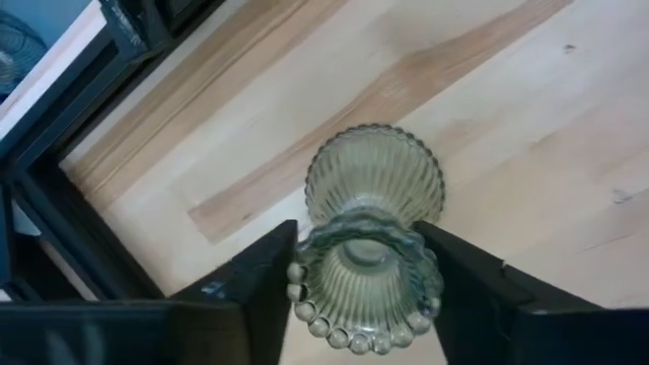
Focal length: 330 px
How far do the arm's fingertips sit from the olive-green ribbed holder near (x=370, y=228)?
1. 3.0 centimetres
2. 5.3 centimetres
1.
